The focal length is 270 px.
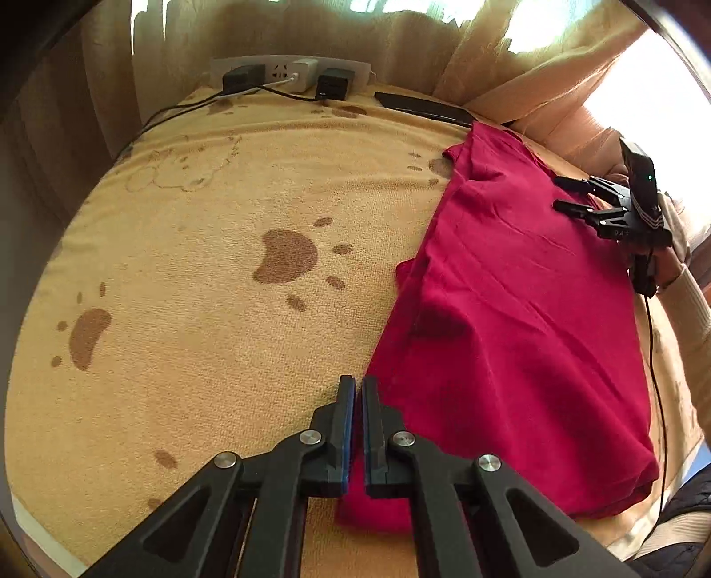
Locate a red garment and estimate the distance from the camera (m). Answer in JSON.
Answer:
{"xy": [511, 311], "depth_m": 0.158}

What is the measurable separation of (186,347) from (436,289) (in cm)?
13.5

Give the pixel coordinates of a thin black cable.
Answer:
[658, 400]

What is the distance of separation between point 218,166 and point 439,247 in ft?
0.61

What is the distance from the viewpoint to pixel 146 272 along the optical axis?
132mm

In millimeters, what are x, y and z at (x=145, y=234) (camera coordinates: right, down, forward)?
(-150, -55, 143)

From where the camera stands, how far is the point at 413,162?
22.7 centimetres

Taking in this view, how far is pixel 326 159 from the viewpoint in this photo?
206 mm

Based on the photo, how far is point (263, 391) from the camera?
119 mm

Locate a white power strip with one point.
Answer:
[289, 74]

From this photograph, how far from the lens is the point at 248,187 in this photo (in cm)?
17.6

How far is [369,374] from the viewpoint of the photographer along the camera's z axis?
0.428 ft

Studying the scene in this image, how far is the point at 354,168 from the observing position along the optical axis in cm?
20.6

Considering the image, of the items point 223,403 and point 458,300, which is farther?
point 458,300

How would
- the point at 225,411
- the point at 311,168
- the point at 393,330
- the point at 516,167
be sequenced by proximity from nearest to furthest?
the point at 225,411, the point at 393,330, the point at 311,168, the point at 516,167

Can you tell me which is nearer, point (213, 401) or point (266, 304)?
point (213, 401)

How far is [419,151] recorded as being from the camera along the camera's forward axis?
0.24 metres

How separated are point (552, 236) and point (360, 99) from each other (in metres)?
0.30

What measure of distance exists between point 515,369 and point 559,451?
0.213ft

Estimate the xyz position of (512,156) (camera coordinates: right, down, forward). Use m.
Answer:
(0.194, -0.198, 0.267)
